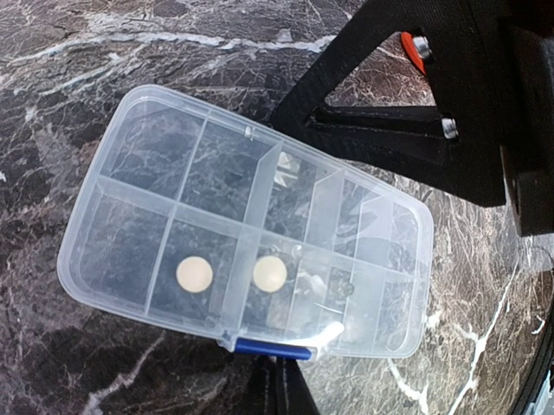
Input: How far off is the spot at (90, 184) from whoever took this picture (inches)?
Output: Approximately 3.3 inches.
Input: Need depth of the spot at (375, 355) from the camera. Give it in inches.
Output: Approximately 4.4 inches.
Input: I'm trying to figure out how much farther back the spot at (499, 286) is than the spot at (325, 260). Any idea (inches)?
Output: Approximately 2.5 inches.
